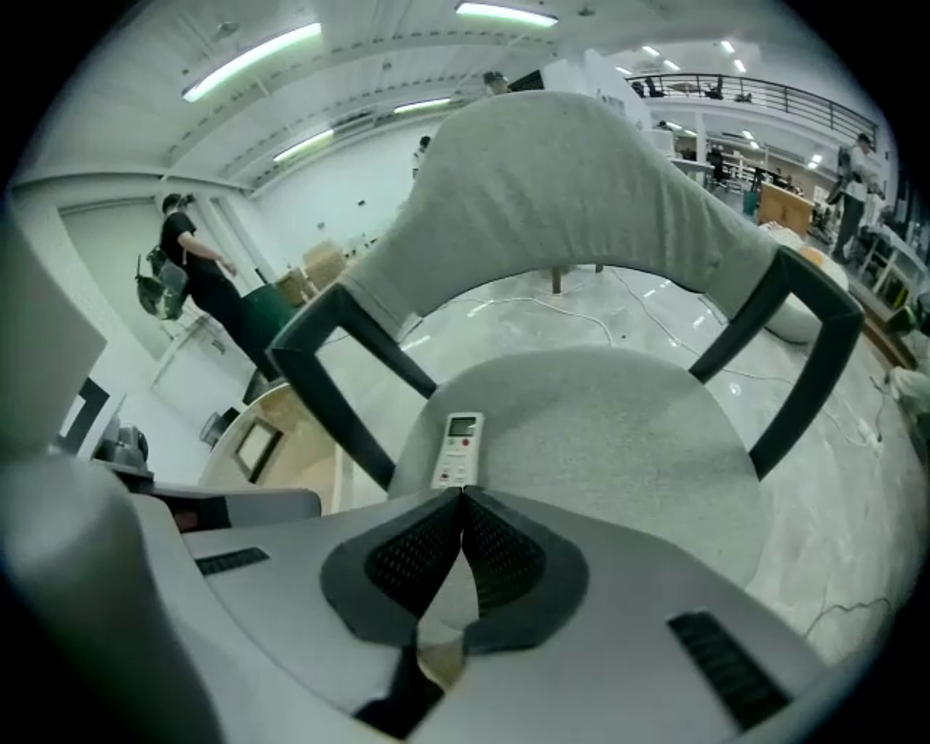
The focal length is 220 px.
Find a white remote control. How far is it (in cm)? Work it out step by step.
Location: (458, 451)
Opposite edges: (440, 448), (478, 453)
Apparent size = sqrt((478 - 440)^2 + (453 - 448)^2) = 38 px
Physical size ≈ 4.1 cm
Depth = focal length * physical size / apparent size = 220 * 4.1 / 38 = 23.7 cm
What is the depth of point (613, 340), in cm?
84.6
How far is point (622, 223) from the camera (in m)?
0.227
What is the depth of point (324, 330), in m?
0.195
